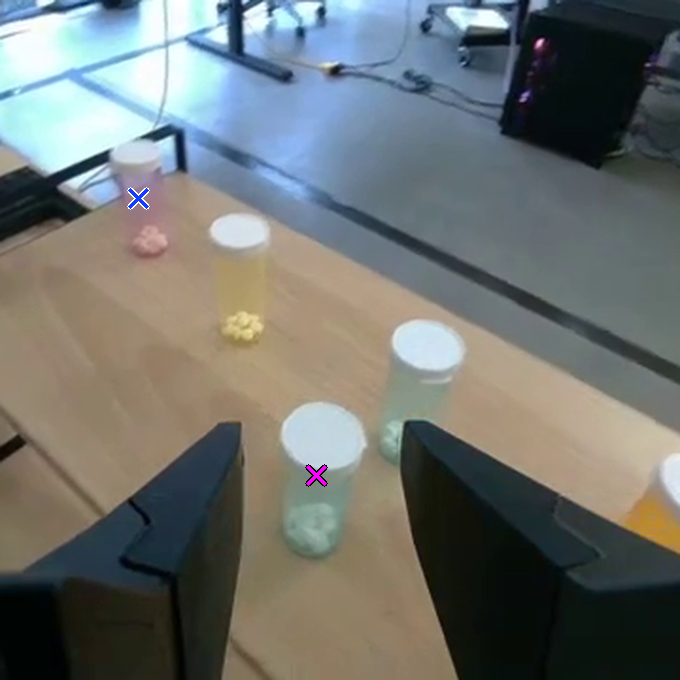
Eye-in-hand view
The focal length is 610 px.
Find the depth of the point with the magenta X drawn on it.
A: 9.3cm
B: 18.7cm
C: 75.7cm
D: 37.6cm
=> B
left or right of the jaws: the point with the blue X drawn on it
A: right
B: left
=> B
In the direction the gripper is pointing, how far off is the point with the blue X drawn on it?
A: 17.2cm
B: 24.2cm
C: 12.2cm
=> B
